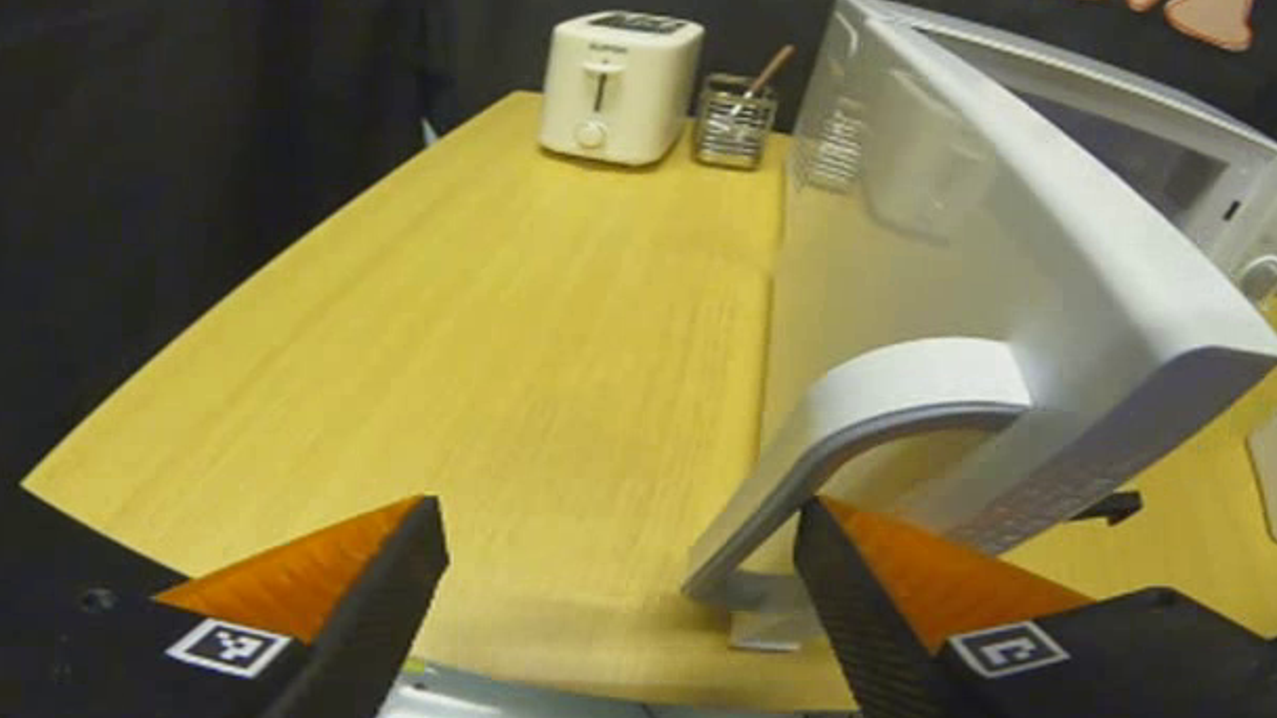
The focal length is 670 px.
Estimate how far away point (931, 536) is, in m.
0.117
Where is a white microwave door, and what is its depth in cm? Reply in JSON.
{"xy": [1049, 261], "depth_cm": 11.3}
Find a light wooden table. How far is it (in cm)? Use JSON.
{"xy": [500, 345], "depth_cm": 39.3}
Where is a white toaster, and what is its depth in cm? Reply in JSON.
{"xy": [622, 85], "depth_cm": 59.5}
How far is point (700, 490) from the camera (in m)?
0.312
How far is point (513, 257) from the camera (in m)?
0.484
